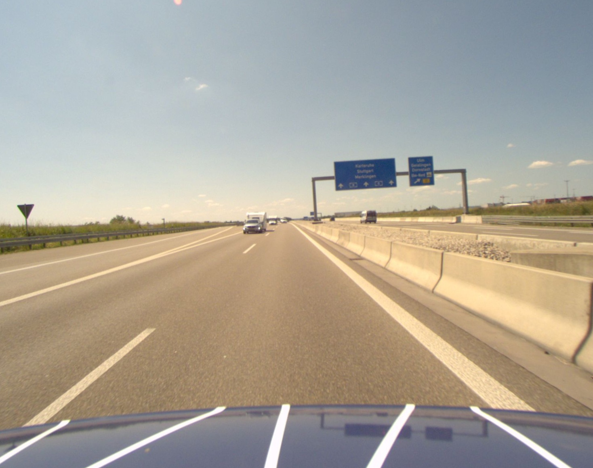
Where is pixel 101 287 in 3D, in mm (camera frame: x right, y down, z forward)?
(-5084, 1385, 9506)

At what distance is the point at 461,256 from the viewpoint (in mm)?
9075

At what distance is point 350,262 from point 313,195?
4027cm

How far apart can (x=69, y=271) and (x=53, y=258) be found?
20.7 feet

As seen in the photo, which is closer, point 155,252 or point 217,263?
point 217,263

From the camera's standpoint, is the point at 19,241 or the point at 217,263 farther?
the point at 19,241

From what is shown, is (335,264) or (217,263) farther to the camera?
(217,263)

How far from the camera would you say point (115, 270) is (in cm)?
1303

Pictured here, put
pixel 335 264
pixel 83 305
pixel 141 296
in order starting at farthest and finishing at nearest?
pixel 335 264
pixel 141 296
pixel 83 305

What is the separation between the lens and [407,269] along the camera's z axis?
9.02 m

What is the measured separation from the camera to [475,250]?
953 cm

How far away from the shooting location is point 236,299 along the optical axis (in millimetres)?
7637

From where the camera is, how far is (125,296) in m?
8.32

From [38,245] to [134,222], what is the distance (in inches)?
1038

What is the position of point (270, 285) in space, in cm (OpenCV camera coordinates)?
(-65, 126, 910)

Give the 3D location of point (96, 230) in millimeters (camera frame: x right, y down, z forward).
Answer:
(-21164, -451, 38316)

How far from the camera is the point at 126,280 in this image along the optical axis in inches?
418

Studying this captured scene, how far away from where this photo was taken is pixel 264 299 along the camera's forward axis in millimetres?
7730

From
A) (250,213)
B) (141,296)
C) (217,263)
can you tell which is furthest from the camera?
(250,213)

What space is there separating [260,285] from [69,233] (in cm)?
3093

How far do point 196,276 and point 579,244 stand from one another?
52.2 feet

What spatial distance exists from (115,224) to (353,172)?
32.3 metres

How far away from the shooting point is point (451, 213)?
60.4 m
